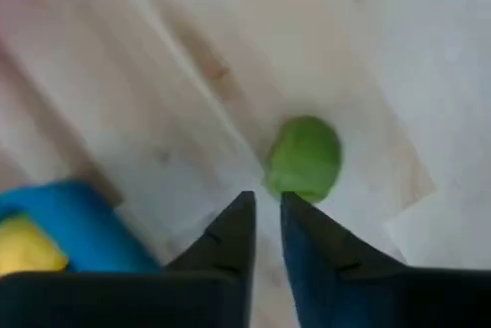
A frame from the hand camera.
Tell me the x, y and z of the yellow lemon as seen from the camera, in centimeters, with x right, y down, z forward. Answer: (-11.6, 5.0, 16.0)
